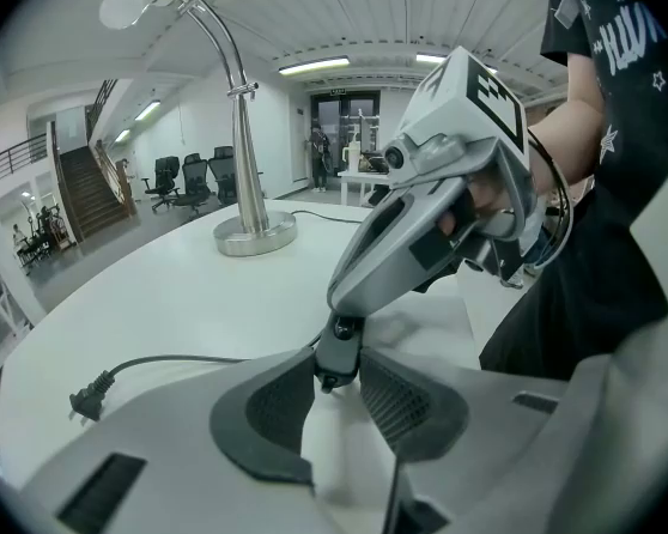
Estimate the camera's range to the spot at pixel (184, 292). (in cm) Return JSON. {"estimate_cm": 19.4}
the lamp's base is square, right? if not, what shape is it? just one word round
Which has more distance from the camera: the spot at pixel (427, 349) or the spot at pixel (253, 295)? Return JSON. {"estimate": "spot at pixel (253, 295)"}
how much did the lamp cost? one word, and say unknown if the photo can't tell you unknown
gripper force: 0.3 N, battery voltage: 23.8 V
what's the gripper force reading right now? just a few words it's 0.3 N
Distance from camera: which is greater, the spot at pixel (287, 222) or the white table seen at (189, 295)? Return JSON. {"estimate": "spot at pixel (287, 222)"}
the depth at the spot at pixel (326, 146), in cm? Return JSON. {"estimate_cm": 397.6}
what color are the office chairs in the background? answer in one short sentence the office chairs are black.
